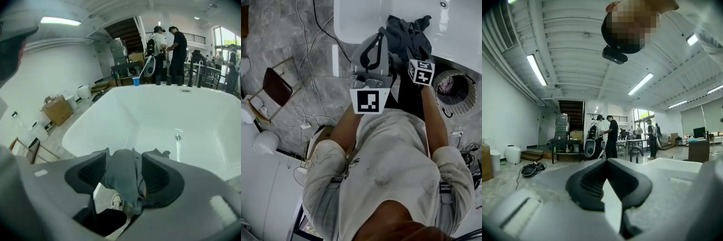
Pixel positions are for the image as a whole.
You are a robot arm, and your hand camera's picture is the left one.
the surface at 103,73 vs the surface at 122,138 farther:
surface at 103,73
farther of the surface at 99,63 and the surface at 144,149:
surface at 99,63
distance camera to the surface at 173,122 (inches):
25.2
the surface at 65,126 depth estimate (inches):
61.7
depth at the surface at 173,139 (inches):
23.9
